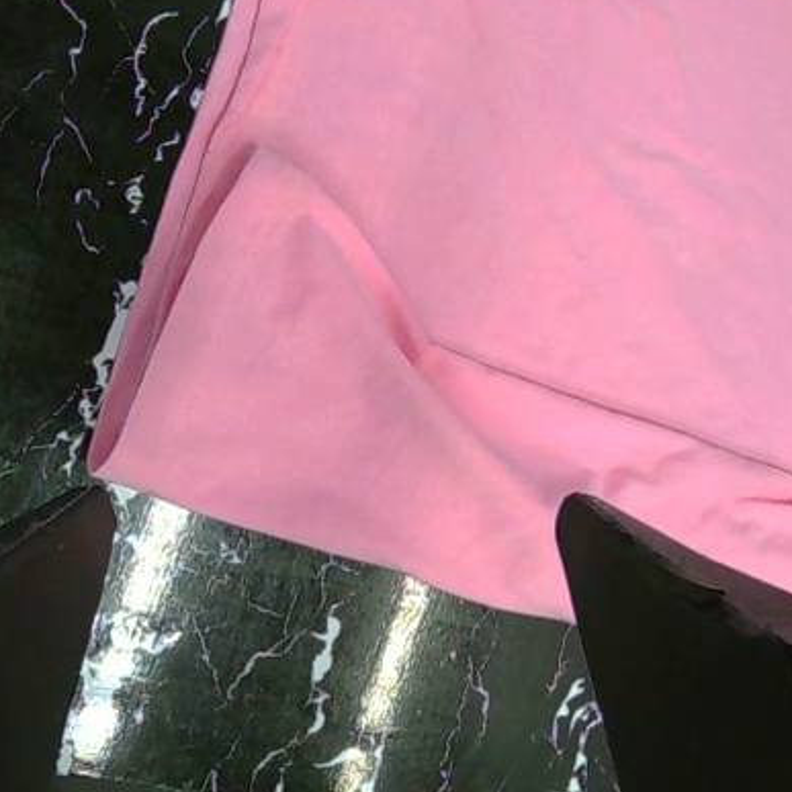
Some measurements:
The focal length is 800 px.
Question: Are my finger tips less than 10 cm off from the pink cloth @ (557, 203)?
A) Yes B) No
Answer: B

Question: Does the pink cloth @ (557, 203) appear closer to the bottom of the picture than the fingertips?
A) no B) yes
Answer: A

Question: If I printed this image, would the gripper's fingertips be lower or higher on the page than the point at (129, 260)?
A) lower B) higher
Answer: A

